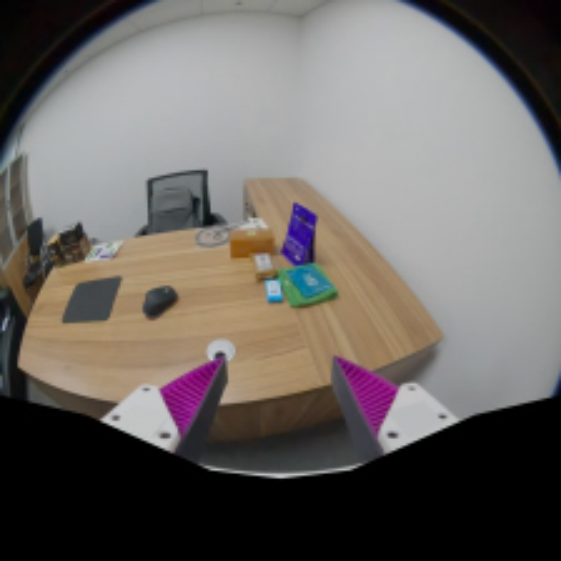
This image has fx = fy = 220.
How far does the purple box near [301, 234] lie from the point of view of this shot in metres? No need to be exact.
0.70

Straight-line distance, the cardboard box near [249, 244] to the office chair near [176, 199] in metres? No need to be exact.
0.75

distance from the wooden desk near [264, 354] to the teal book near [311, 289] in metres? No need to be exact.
0.24

